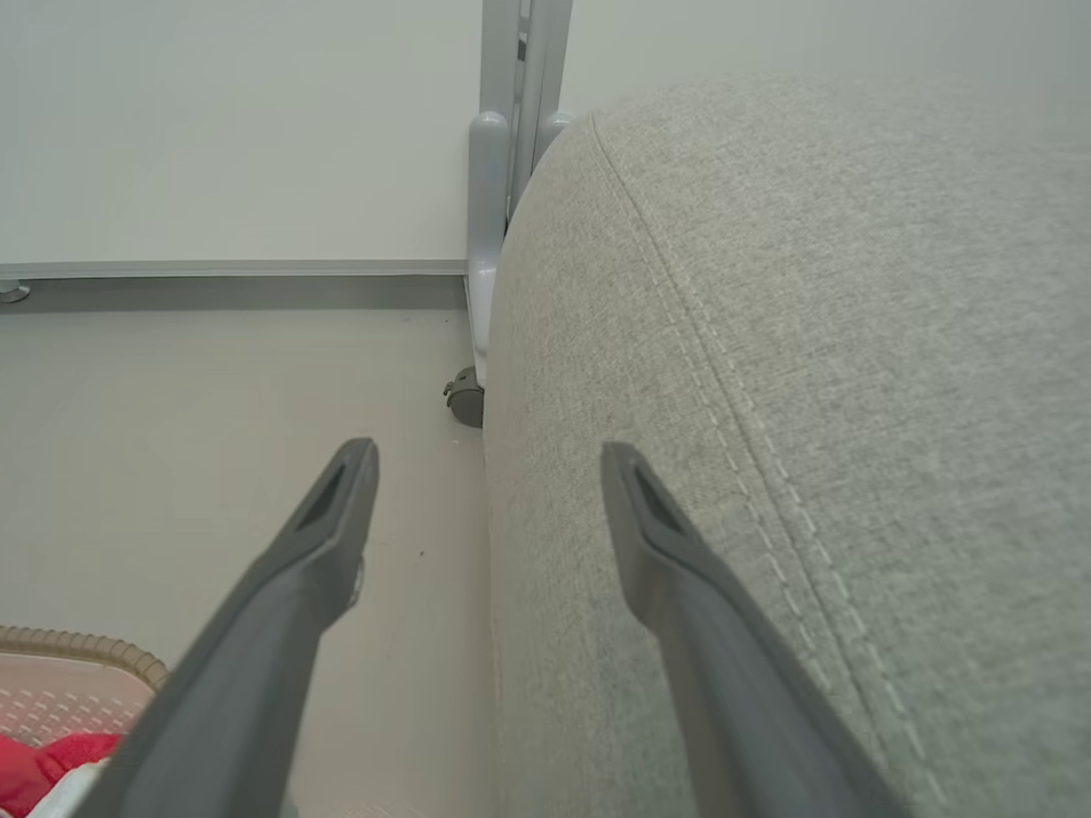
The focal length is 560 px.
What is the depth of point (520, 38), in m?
0.50
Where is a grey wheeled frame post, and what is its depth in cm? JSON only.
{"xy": [479, 230], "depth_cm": 61.1}
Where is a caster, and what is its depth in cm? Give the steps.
Location: (466, 400)
Endpoints: (456, 377), (478, 427)
Apparent span = √((478 − 456)² + (427 − 377)²) = 55 px
Actual span ≈ 5.5 cm
Distance = focal length × actual span ÷ apparent span = 560 × 5.5 ÷ 55 = 56.0 cm
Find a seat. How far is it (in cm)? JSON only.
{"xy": [878, 400], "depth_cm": 11.7}
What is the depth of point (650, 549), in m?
0.09
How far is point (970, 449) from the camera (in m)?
0.10
